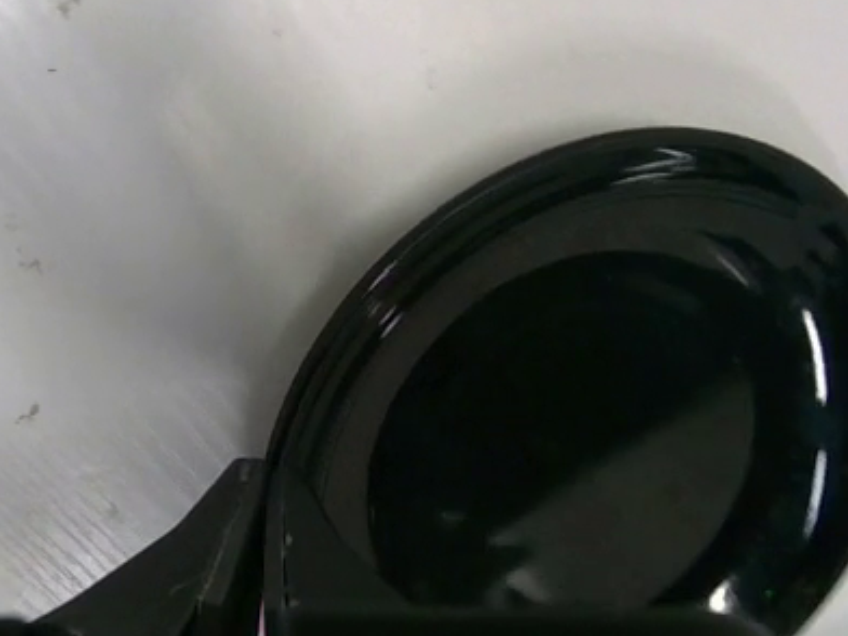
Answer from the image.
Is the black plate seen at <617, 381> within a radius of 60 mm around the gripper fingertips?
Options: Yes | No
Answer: No
